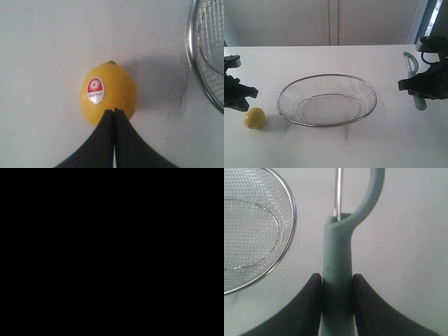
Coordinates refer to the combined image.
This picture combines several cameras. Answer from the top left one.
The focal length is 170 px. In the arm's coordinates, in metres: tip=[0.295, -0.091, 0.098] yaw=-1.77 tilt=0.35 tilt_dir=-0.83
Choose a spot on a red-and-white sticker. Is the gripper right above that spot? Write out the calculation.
Red-and-white sticker: pixel (95, 90)
Going straight down, the gripper lands at: (106, 110)
Offset right in the picture ≈ -0.008 m
Offset up in the picture ≈ 0.017 m
Picture right, in the arm's axes = (cos(yaw), sin(yaw)) = (cos(-1.77), sin(-1.77)) = (-0.198, -0.980)
Picture up, in the arm's axes = (-sin(yaw), cos(yaw)) = (0.980, -0.198)
Move = offset right × picture right + offset up × picture up = -0.008 × (-0.198, -0.980) + 0.017 × (0.980, -0.198) = (0.018, 0.004) m
Goal = tip + move = (0.295, -0.091) + (0.018, 0.004) = (0.313, -0.087) m
Distance to move = √(0.018² + 0.004²) = 0.018 m
Lined up (within 0.02 m)? 0.018 < 0.02, so yes
